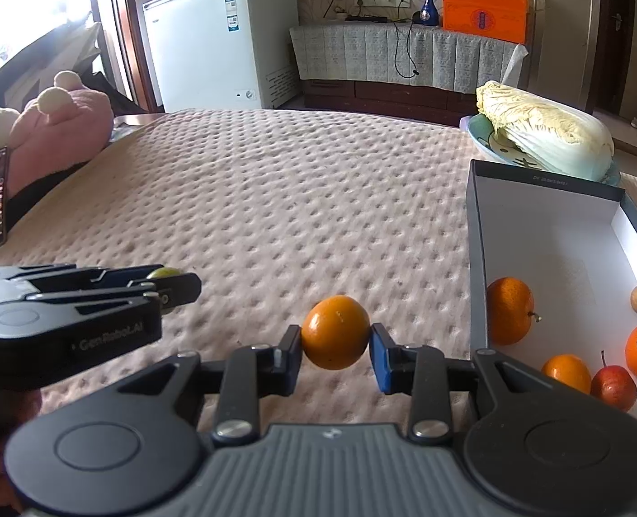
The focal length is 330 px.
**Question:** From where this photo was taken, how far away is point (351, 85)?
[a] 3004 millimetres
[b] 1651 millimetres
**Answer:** [b] 1651 millimetres

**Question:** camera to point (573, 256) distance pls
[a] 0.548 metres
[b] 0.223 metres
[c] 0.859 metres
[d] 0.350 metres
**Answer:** [b] 0.223 metres

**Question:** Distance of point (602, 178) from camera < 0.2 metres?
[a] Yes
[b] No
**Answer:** [b] No

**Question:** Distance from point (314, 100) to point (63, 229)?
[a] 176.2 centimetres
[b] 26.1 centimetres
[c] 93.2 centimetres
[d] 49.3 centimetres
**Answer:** [a] 176.2 centimetres

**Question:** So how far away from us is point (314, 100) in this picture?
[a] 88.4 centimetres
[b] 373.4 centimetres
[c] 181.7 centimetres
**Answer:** [c] 181.7 centimetres

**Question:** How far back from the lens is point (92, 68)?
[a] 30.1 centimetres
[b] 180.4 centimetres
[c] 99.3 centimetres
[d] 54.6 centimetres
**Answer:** [c] 99.3 centimetres

